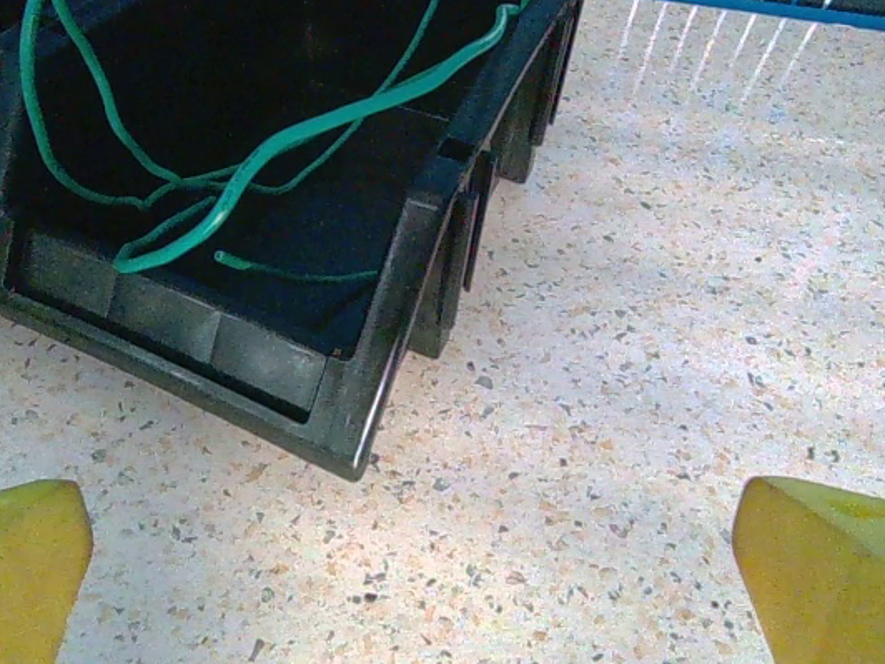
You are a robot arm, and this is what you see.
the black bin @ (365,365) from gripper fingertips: 2.0 in
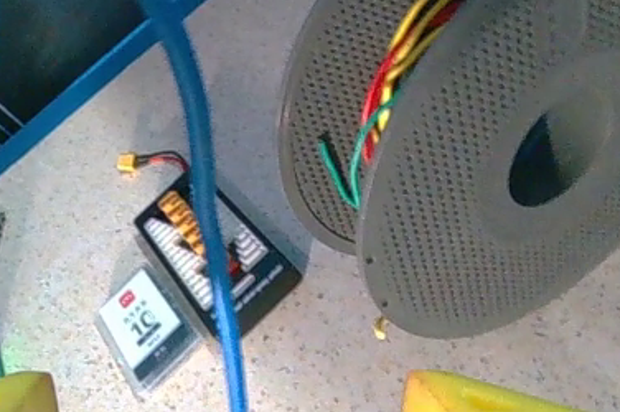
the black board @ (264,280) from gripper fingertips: 12.5 in
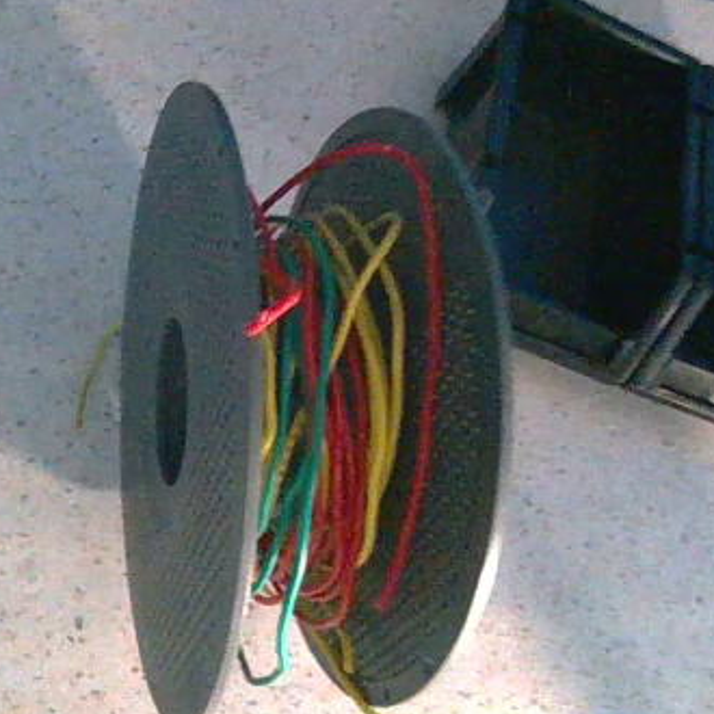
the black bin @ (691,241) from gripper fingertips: 14.8 in
